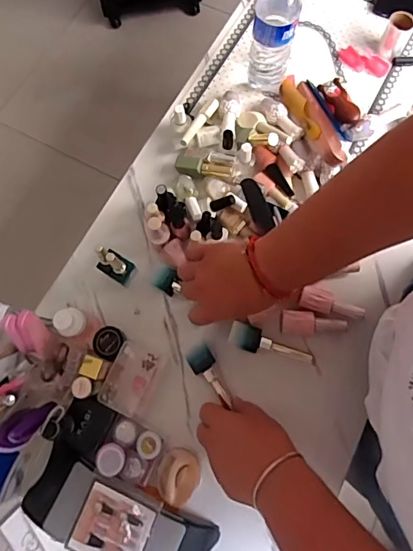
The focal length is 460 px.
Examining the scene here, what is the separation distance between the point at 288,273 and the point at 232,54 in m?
0.449

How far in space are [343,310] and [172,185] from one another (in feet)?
0.967

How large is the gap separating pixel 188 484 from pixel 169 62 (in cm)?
166.6

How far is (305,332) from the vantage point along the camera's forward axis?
62.1 cm

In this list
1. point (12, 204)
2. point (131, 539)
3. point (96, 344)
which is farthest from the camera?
point (12, 204)

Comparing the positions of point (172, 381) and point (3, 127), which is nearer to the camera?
point (172, 381)

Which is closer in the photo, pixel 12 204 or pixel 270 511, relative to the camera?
pixel 270 511

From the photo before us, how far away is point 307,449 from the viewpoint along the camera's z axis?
59.8 centimetres

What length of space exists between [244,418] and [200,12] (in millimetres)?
1555

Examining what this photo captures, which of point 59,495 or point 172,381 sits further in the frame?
point 172,381

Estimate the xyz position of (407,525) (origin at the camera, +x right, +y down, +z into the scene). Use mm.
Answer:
(150, 180, 386)

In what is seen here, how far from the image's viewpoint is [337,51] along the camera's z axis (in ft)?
2.366

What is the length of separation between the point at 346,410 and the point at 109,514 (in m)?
0.295

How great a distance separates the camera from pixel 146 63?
1784mm

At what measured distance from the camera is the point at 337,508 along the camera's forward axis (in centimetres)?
46.9

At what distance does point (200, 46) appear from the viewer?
5.773 ft

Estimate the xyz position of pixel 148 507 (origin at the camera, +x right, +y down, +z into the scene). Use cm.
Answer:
(-6.3, 24.2, 55.3)

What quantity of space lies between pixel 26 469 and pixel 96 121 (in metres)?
1.636

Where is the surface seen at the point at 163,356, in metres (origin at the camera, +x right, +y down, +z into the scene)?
(-0.055, 0.099, 0.624)

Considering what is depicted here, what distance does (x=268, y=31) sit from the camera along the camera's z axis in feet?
1.894

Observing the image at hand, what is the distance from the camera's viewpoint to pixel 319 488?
485 mm

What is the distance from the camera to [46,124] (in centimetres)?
186.8

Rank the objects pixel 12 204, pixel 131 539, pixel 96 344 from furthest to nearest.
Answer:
pixel 12 204, pixel 96 344, pixel 131 539
